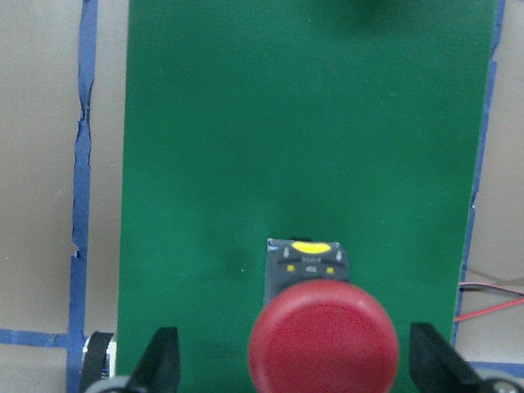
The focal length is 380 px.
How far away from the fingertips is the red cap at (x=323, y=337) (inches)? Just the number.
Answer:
1.1
